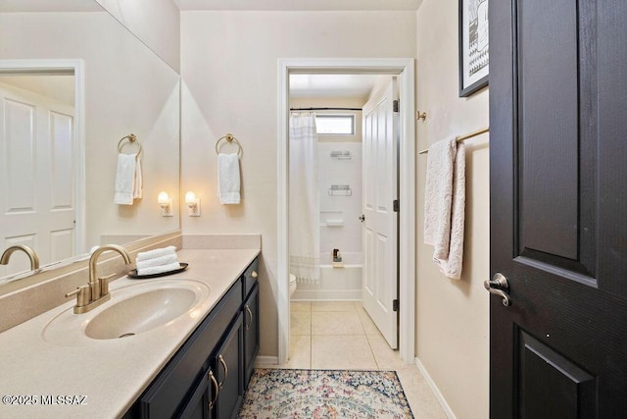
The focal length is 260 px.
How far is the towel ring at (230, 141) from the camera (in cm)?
184.5
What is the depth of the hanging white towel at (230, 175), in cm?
180.9
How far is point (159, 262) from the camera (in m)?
1.294
